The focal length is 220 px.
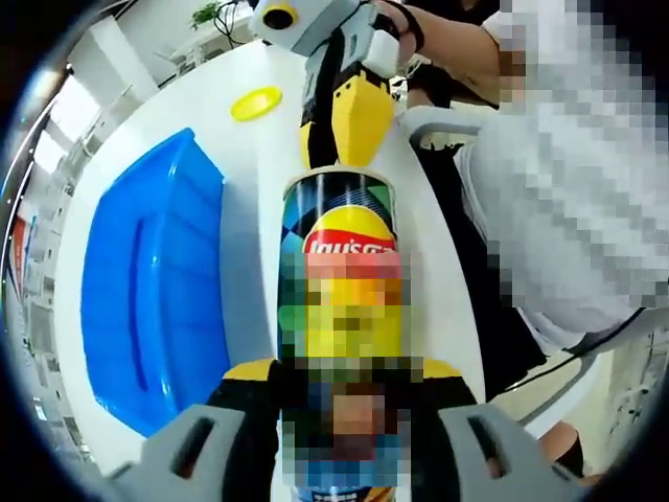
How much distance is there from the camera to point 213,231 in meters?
0.164

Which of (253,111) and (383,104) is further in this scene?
(253,111)

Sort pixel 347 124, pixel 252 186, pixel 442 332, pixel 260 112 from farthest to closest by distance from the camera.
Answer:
pixel 260 112 > pixel 252 186 > pixel 442 332 > pixel 347 124

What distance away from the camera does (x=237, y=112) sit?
22.7 cm

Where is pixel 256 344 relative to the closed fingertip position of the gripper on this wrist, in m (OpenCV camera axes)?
(-0.061, 0.017, 0.023)

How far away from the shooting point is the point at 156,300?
84 millimetres

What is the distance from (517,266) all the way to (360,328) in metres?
0.186

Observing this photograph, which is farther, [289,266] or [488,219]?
[488,219]

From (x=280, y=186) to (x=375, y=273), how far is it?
13.3 centimetres

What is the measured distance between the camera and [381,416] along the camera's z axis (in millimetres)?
74

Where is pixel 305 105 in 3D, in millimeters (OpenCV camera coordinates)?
(-27, -112, 135)

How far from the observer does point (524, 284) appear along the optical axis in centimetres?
16.2

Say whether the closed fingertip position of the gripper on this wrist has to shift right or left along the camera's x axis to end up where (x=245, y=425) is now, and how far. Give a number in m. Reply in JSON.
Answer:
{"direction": "left", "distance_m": 0.027}

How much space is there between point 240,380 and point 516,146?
0.920 ft

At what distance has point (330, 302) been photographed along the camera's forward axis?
0.084m

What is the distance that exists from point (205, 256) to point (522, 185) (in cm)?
28.1

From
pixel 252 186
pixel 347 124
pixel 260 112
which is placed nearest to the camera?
pixel 347 124

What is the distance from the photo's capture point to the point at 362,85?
8.9 centimetres

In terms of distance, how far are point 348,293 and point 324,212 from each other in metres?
0.037

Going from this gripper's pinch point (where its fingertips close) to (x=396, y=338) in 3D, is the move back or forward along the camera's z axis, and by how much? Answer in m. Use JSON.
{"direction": "back", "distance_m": 0.033}

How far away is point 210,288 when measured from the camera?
14.6cm

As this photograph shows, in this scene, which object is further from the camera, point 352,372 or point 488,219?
point 488,219

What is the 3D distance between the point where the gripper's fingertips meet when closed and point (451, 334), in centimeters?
8.2

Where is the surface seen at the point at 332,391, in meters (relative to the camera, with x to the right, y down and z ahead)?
(-0.003, 0.053, 0.074)

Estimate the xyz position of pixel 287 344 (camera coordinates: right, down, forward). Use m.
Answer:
(-0.023, 0.039, 0.087)

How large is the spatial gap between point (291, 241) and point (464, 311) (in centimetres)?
12.9

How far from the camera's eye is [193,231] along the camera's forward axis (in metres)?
0.134
